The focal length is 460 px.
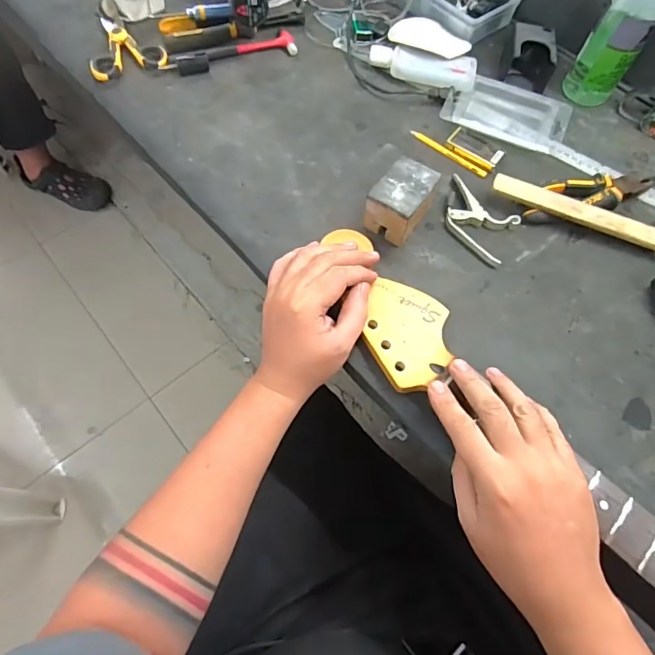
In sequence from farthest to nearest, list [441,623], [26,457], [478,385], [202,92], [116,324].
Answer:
[116,324], [26,457], [202,92], [441,623], [478,385]

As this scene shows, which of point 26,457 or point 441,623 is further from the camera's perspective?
point 26,457

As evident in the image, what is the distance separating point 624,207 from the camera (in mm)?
544

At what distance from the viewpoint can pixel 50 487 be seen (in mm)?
1082

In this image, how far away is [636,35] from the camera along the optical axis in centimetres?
51.6

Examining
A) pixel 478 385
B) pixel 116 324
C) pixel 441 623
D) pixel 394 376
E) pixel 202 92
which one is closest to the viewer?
pixel 478 385

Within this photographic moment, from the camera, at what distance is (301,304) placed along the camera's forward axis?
0.41 metres

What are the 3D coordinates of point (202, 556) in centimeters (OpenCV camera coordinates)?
(-10.3, 18.8, 40.0)

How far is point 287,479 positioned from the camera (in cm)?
56.7

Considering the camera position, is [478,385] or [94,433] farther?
[94,433]

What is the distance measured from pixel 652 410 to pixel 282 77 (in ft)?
1.92

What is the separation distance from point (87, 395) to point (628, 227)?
1194 mm

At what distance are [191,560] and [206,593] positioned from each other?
0.04 meters

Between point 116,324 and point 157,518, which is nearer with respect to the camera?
point 157,518

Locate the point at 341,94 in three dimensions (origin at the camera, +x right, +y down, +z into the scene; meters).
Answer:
(0.019, -0.319, 0.596)

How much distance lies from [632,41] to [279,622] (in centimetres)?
76.7

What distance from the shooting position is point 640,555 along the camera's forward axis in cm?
35.7

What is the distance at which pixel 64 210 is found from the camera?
1.39m

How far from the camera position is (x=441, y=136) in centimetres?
56.5

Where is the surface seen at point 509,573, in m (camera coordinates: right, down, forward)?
(0.132, 0.176, 0.344)

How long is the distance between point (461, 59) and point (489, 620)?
0.67 metres

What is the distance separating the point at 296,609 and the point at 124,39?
2.424ft

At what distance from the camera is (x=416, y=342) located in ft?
1.43
